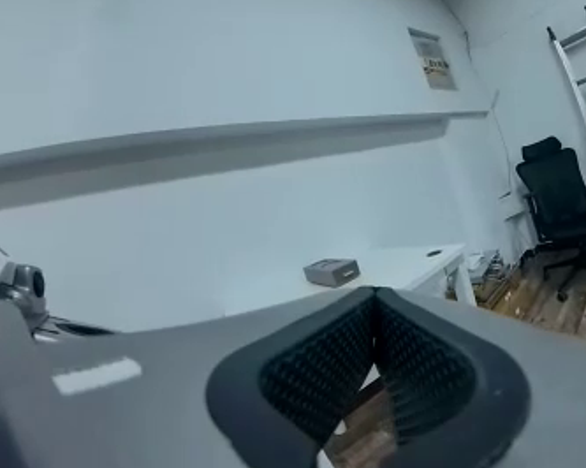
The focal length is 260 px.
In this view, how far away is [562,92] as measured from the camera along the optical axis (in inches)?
46.63

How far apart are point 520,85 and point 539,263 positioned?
1661 millimetres

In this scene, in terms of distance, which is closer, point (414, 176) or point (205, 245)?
point (205, 245)

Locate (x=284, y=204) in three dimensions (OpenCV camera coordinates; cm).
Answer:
(-4.5, -13.8, 132.6)

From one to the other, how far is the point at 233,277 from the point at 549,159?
2.377 m

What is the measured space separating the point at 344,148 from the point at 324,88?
36.5 centimetres

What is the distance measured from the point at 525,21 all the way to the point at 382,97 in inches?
66.86

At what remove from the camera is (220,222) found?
1.230 meters

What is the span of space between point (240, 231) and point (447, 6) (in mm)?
2965

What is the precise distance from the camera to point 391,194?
5.065 ft

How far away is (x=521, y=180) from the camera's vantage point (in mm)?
1603

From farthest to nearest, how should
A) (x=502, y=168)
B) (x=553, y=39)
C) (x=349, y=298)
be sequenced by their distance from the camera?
1. (x=502, y=168)
2. (x=553, y=39)
3. (x=349, y=298)

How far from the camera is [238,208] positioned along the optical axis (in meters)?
1.258

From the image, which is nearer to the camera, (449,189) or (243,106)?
(243,106)

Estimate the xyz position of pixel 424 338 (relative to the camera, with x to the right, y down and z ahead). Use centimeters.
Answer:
(4.0, 3.6, 8.1)

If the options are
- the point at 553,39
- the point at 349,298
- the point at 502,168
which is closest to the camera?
the point at 349,298

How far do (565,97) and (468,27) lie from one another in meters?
1.238

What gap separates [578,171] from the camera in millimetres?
1249

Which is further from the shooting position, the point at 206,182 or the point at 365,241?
the point at 365,241

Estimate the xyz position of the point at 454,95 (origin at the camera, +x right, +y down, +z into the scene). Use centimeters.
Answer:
(125.9, -107.7, 164.1)

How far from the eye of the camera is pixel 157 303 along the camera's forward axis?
113.0 cm

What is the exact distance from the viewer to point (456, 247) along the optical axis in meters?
0.928

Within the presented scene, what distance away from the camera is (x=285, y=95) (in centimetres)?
118.2
